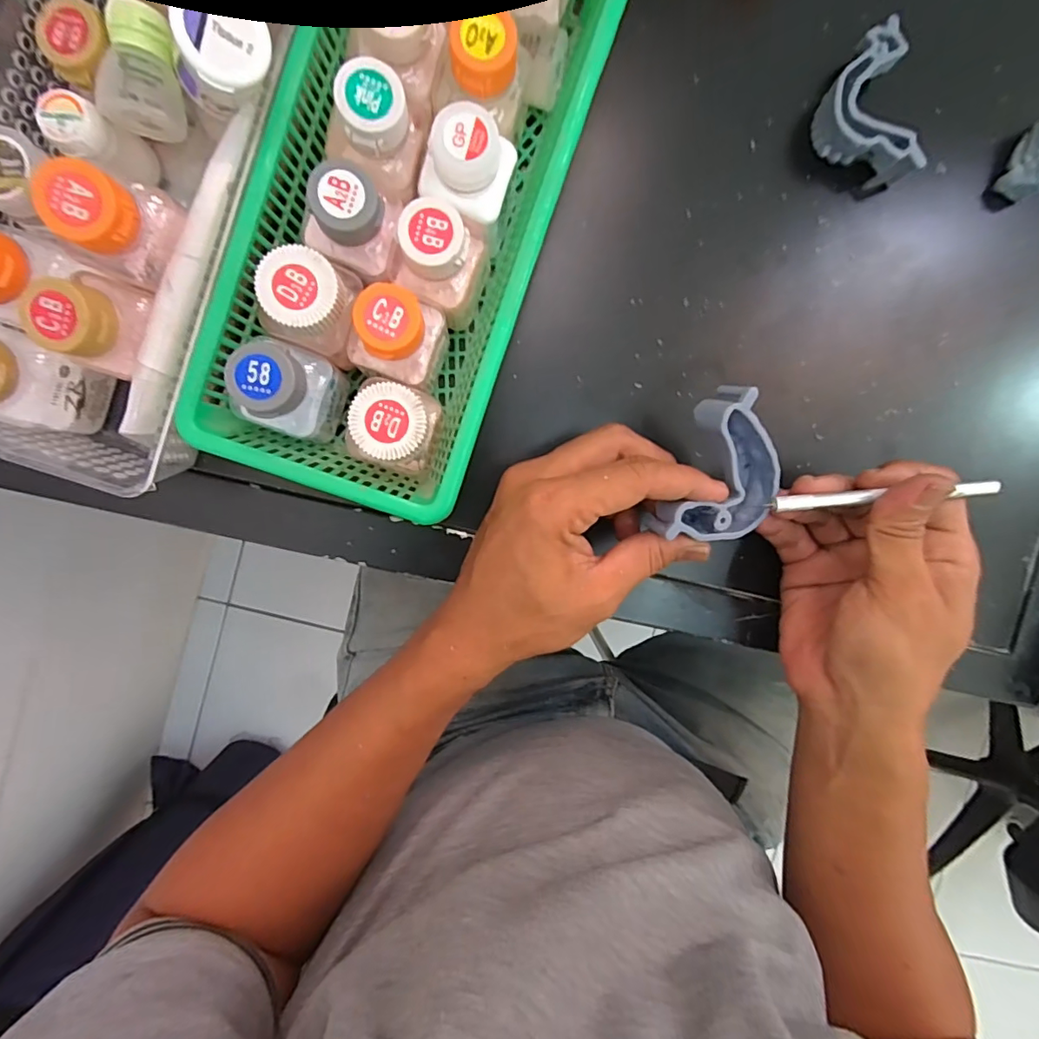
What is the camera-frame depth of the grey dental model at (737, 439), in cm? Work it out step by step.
Edges: (748, 387), (672, 539)
Physical size across the view ≈ 8.6 cm
Size in the image = sqrt((748 - 672)^2 + (539 - 387)^2) = 170 px
Focal length ≈ 520 px
Depth = focal length * physical size / size in the image = 520 * 8.6 / 170 = 26.3 cm
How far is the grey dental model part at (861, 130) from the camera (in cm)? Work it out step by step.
Edges: (865, 33), (890, 186)
Physical size across the view ≈ 8.9 cm
Size in the image = sqrt((890 - 865)^2 + (186 - 33)^2) = 155 px
Depth = focal length * physical size / size in the image = 520 * 8.9 / 155 = 29.9 cm
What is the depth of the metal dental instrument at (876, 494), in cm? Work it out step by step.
Edges: (773, 504), (1000, 489)
Physical size across the view ≈ 11.6 cm
Size in the image = sqrt((1000 - 773)^2 + (504 - 489)^2) = 227 px
Depth = focal length * physical size / size in the image = 520 * 11.6 / 227 = 26.6 cm
